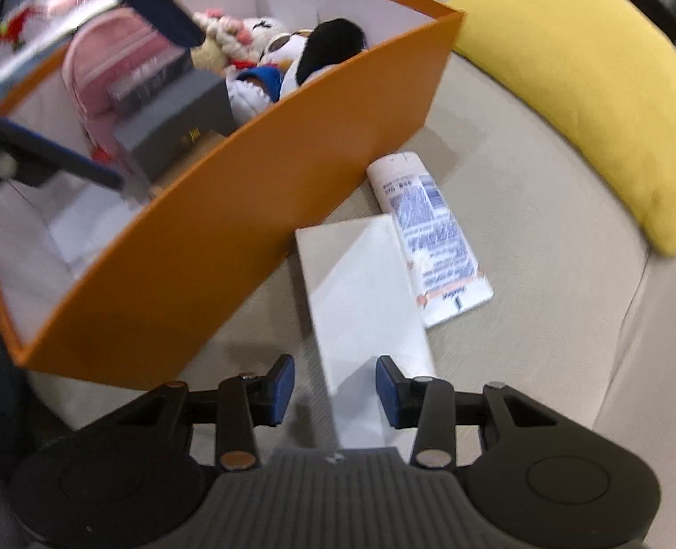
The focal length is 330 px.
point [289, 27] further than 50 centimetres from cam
no
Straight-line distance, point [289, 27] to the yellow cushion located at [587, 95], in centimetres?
around 32.8 centimetres
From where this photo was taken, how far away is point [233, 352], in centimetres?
around 19.0 centimetres
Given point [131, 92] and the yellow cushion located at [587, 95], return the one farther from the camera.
the yellow cushion located at [587, 95]
